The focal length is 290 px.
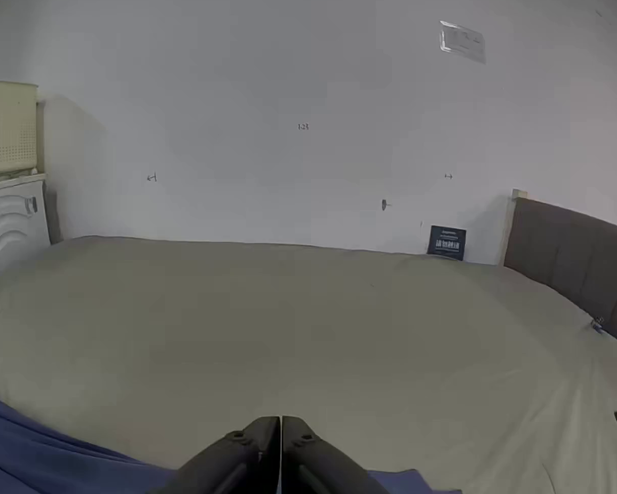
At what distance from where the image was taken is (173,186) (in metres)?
1.115

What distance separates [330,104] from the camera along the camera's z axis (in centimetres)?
104.8

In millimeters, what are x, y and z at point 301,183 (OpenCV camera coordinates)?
(-24, -252, 1121)

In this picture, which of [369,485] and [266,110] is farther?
[266,110]

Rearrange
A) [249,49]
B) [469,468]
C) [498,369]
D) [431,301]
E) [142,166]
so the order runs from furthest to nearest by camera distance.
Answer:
1. [142,166]
2. [249,49]
3. [431,301]
4. [498,369]
5. [469,468]

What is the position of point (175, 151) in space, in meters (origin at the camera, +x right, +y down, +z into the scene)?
(-0.538, -0.414, 1.082)

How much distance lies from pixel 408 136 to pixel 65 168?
158.6cm

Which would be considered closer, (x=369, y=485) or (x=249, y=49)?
(x=369, y=485)

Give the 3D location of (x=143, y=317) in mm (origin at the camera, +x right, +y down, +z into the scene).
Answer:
(-320, 130, 482)

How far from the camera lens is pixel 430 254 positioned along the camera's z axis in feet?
3.643

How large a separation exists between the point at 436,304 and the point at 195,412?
0.573 metres

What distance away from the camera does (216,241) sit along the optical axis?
1.085 metres

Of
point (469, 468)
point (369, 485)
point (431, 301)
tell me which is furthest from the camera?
point (431, 301)

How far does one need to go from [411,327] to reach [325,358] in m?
0.209

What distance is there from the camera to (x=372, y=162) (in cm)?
110.3

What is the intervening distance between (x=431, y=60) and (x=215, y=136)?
3.105 ft

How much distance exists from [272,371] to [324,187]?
858 millimetres

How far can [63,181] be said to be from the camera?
108.5cm

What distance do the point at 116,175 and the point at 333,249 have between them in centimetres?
101.5

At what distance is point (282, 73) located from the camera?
40.00 inches

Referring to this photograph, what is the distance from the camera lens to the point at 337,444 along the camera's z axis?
0.267 m

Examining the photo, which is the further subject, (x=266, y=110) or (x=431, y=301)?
(x=266, y=110)

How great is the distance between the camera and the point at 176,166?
3.600 ft
